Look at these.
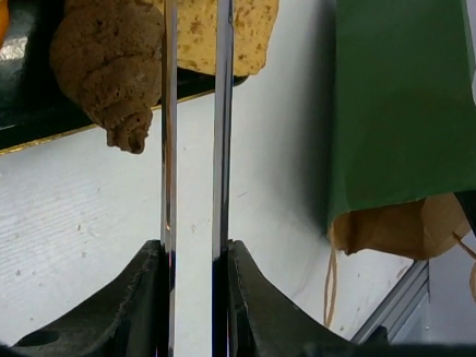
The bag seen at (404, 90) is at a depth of 33.8 cm.
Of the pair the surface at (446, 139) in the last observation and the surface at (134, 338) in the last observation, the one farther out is the surface at (446, 139) in the last observation.
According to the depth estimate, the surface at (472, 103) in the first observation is 30.4 cm from the camera.
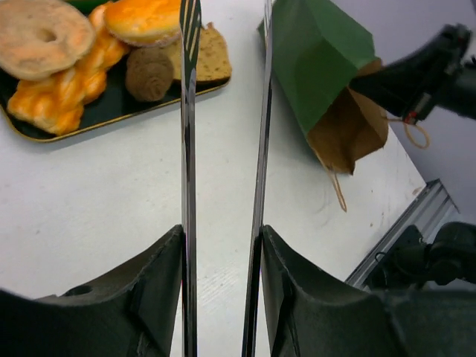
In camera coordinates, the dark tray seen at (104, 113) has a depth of 37.3 cm.
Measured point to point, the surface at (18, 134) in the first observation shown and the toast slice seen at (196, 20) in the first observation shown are 13.4 cm apart.
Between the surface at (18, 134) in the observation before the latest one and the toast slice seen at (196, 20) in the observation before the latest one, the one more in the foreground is the surface at (18, 134) in the observation before the latest one.
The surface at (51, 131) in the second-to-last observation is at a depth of 23.4 cm.
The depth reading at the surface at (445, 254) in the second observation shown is 43.9 cm.
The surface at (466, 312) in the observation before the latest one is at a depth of 77.5 cm.
